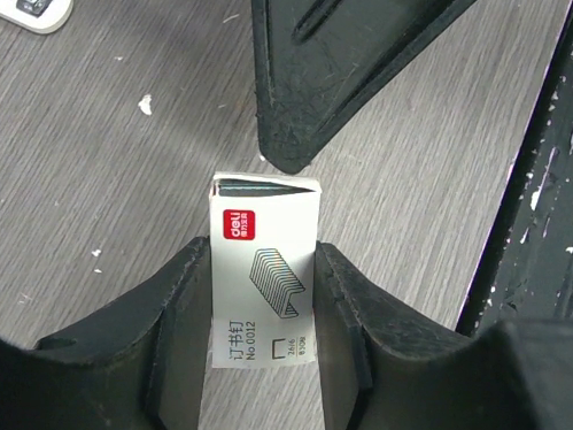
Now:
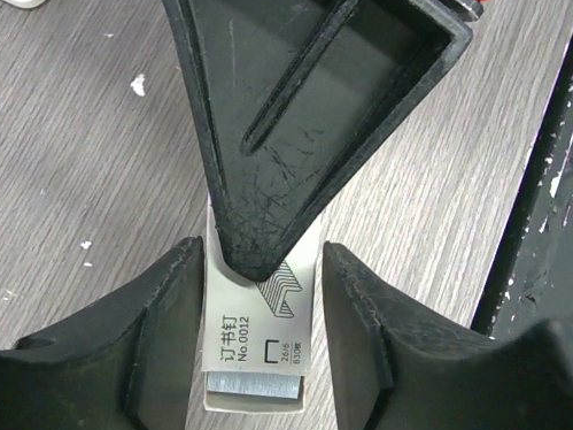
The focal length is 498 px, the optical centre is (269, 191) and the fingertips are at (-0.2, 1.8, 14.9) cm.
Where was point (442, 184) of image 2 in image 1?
[428, 197]
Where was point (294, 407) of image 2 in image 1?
[291, 403]
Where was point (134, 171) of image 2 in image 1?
[141, 185]
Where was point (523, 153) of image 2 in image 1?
[505, 169]
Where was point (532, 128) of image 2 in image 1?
[513, 145]
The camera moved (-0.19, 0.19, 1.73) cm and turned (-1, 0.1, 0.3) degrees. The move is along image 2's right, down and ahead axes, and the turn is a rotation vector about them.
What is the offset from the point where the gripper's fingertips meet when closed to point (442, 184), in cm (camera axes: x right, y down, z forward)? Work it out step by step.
Same point in image 1: (428, 197)
Lens distortion: small
Without the rotation = (428, 197) rotated by (1, -0.1, -0.3) degrees = (427, 187)
Parallax in x = 427 − 442 = -15 px
Pixels from centre = 427 − 269 = 158 px
Depth = (focal length × move right − pixels from centre × move ahead) / parallax = (498 × (-0.19) − 158 × 1.73) / (-15) = (-94.62 − 273.34) / (-15) = -367.96 / (-15) = 24.5 cm
Right of the camera = (x − centre x) × depth / focal length = (442 − 269) × 24.5 / 498 = 8.5 cm
Down from the camera = (y − centre y) × depth / focal length = (184 − 191) × 24.5 / 498 = -0.3 cm
From the fingertips = (right, down, depth) − fingertips = (8.5, -0.3, 24.5) − (-0.2, 1.8, 14.9) = (8.7, -2.1, 9.6) cm
Between the fingers? no
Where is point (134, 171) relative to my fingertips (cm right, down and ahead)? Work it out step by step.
Same point in image 1: (141, 185)
Lens distortion: small
Without the rotation = (141, 185) rotated by (1, -0.1, -0.3) degrees = (140, 177)
Parallax in x = 140 − 134 = 6 px, too small to triangulate
Depth ≈ 22.0 cm
Right of the camera = (x − centre x) × depth / focal length = (134 − 269) × 22.0 / 498 = -6.0 cm
Down from the camera = (y − centre y) × depth / focal length = (171 − 191) × 22.0 / 498 = -0.9 cm
From the fingertips = (right, down, depth) − fingertips = (-6.0, -0.9, 22.0) − (-0.2, 1.8, 14.9) = (-5.8, -2.7, 7.1) cm
Between the fingers? no
